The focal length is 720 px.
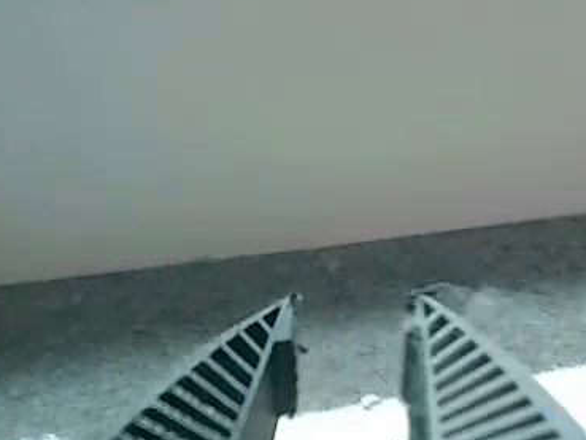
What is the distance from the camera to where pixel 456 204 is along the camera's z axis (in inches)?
21.84

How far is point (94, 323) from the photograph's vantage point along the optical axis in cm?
47.1

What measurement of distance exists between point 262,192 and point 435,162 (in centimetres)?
13.3

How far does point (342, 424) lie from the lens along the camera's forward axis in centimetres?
38.3

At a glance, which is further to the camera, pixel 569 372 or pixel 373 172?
pixel 373 172

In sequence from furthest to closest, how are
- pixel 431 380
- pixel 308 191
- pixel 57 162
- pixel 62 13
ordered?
pixel 308 191
pixel 57 162
pixel 62 13
pixel 431 380

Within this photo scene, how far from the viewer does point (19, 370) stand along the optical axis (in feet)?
1.420

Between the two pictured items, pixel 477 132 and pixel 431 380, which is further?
pixel 477 132

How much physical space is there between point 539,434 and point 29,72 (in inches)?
17.03

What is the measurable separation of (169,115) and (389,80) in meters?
0.154

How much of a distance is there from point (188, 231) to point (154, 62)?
0.410 feet

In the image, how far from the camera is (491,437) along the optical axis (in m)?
0.087

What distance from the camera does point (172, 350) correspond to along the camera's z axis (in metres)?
0.444

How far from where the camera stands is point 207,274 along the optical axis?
51.8 centimetres

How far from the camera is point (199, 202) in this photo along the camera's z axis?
0.516 meters

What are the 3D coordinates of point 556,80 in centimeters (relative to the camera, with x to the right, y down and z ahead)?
(19.6, -10.4, 52.0)

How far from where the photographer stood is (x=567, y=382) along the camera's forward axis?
404 mm

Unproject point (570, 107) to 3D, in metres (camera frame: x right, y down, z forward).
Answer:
(0.212, -0.086, 0.533)

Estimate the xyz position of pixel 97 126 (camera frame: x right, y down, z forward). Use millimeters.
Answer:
(-128, -62, 478)

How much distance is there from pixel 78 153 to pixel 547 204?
360 mm

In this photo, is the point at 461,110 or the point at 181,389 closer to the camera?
the point at 181,389

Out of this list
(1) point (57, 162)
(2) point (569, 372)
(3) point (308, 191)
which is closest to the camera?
(2) point (569, 372)

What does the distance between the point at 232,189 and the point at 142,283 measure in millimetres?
91
